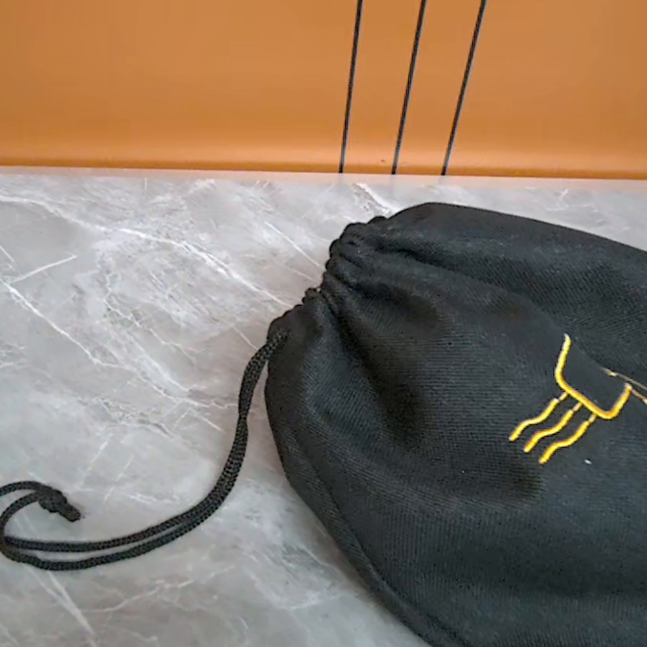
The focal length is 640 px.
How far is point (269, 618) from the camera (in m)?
0.233
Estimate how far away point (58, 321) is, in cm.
33.6
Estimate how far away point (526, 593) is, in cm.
20.8
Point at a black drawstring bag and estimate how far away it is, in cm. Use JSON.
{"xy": [608, 465], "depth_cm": 18.4}
